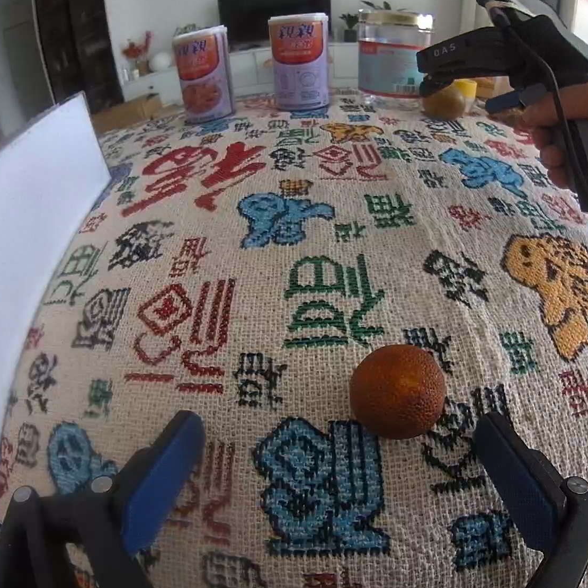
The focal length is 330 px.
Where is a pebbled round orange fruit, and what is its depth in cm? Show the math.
Position in the image: (398, 388)
Opposite edges: (349, 391), (445, 391)
Size in pixels = 445 - 349 = 96 px
Actual size ≈ 3.0 cm
Distance = focal length · actual size / size in pixels = 330 · 3.0 / 96 = 10.3 cm
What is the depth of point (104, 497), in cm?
5.5
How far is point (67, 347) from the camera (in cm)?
13.0
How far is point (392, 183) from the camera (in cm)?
20.8
